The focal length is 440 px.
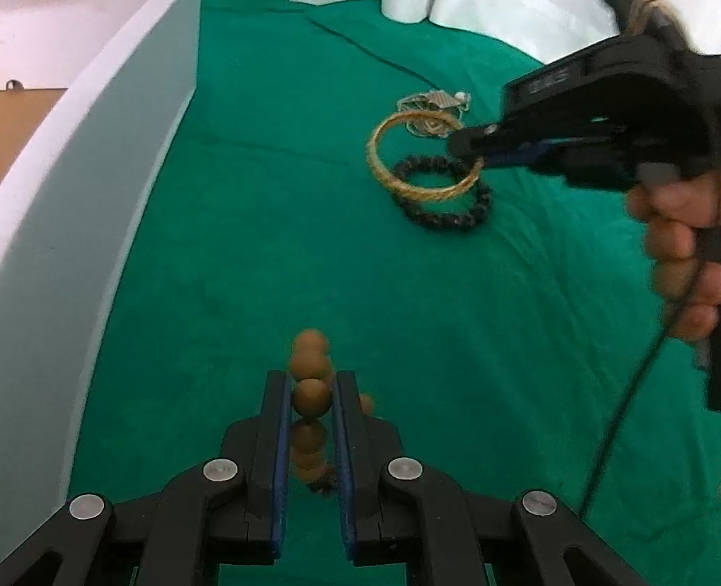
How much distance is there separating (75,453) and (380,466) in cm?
14.1

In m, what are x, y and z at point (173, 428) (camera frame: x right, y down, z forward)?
(-0.077, 0.058, 0.167)

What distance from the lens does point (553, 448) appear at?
0.21 m

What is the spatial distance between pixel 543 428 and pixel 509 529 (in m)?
0.17

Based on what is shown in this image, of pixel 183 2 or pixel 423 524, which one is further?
pixel 183 2

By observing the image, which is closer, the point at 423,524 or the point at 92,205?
the point at 423,524

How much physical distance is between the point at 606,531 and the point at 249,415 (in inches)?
8.18

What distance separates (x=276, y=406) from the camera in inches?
4.13

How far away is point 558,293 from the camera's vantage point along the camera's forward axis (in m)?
0.27

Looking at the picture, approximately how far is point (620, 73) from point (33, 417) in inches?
8.96

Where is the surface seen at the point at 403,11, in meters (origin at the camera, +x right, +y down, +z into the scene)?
(0.061, -0.331, 0.441)

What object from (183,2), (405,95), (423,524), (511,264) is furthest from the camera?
(405,95)

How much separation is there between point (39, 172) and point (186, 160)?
15.7 centimetres

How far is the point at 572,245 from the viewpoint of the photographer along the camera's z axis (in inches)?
11.99

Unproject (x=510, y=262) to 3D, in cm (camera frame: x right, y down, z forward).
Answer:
(9.9, -1.9, 27.5)

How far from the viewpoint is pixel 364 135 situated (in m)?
0.30

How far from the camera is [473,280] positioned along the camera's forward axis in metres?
0.26

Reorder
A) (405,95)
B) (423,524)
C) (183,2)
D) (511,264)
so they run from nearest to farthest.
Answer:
(423,524) → (183,2) → (511,264) → (405,95)

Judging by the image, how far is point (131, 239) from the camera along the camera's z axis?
0.20 meters

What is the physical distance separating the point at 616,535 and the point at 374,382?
17.6cm

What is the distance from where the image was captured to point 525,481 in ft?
0.65

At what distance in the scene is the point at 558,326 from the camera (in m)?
0.26

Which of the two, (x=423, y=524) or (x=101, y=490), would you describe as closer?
(x=423, y=524)
